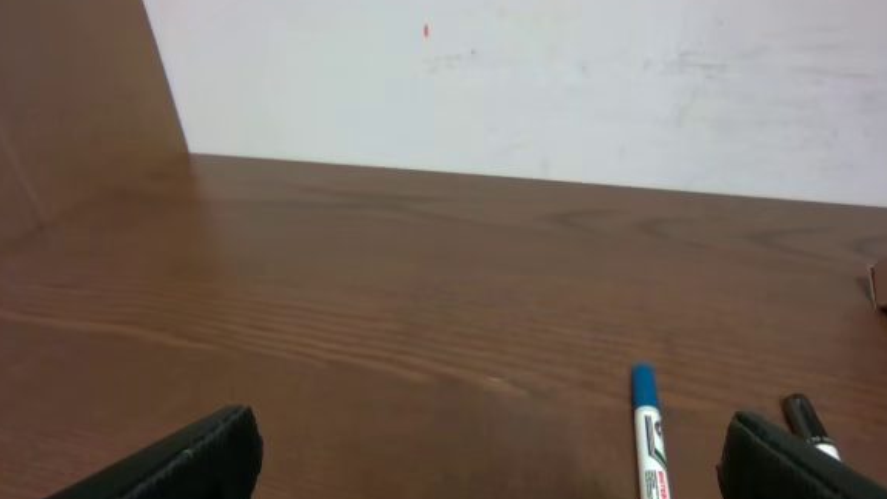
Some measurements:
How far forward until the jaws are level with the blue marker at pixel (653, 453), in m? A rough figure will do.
0.12 m.
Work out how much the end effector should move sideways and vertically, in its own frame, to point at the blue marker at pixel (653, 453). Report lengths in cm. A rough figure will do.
9 cm right, then 14 cm down.
